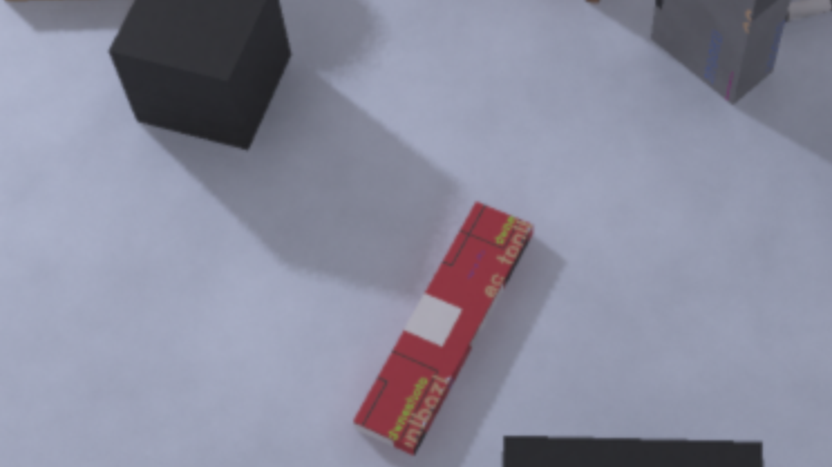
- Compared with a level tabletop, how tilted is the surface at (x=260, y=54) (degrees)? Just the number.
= 90
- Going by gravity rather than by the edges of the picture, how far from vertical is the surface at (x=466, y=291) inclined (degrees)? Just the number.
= 90
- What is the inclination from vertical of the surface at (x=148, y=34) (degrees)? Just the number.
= 90
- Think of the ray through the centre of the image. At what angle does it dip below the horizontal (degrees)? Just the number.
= 61
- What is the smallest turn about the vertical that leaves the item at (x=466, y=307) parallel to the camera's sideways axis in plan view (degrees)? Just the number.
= 63
